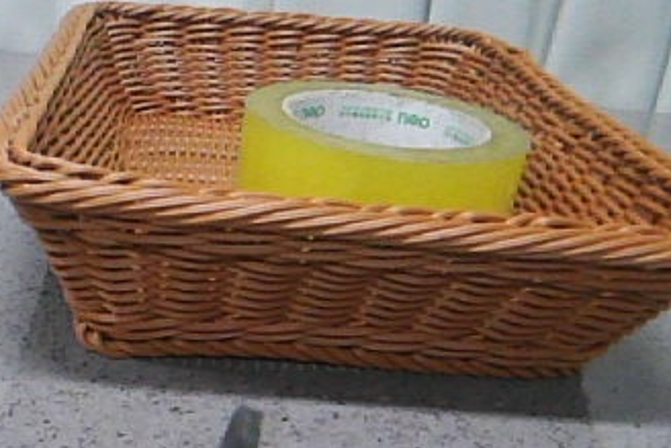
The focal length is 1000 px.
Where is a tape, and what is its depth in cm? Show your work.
Position in the image: (399, 166)
Edge pixels: (244, 131), (525, 158)
Span in pixels = √((525 - 244)² + (158 - 131)²) = 282 px
Real span ≈ 10.3 cm
Depth = focal length · real span / span in pixels = 1000 · 10.3 / 282 = 36.5 cm
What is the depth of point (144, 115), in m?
0.572
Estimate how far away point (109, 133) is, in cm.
49.0
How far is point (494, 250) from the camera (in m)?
0.281
